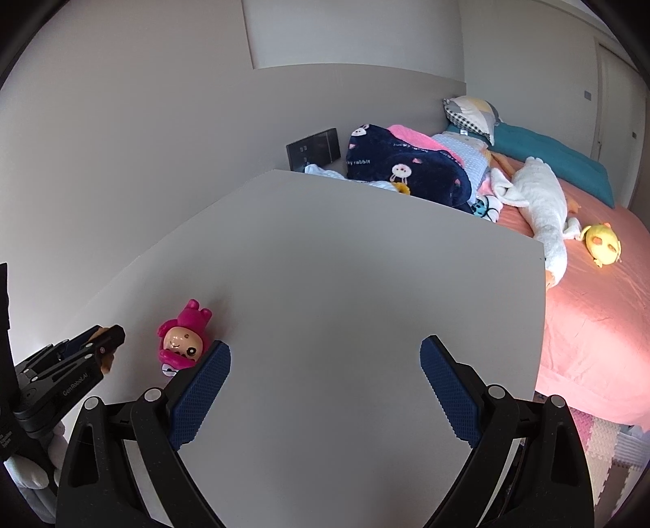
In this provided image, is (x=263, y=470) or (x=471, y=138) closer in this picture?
(x=263, y=470)

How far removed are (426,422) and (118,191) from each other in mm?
440

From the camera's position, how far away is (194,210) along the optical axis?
375mm

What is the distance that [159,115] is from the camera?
251 millimetres

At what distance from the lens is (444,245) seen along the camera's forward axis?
0.816 ft

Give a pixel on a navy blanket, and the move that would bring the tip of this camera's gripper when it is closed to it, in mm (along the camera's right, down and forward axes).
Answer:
(406,166), offset (170, -262, 345)

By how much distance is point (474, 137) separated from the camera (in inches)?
49.79

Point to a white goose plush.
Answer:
(540,203)

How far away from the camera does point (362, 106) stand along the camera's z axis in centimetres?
61.5

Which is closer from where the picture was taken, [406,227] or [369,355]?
[369,355]

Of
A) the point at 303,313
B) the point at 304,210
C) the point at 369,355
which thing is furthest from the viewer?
the point at 304,210

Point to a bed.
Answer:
[589, 308]

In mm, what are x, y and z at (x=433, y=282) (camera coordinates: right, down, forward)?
(100, 8, 216)

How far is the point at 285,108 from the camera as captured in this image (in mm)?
428

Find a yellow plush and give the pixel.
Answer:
(601, 243)

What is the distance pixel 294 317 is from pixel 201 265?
0.15 m

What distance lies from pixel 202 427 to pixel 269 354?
0.08m

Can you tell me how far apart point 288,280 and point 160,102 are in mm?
331

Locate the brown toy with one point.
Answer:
[106, 359]

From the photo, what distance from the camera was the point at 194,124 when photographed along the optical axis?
1.001 feet

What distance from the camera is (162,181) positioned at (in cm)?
30.8

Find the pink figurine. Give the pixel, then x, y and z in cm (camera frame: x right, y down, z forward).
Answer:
(183, 341), at (-10.5, 5.1, 15.8)

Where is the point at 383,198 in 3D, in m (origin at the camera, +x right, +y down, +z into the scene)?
(0.081, -0.105, 0.333)
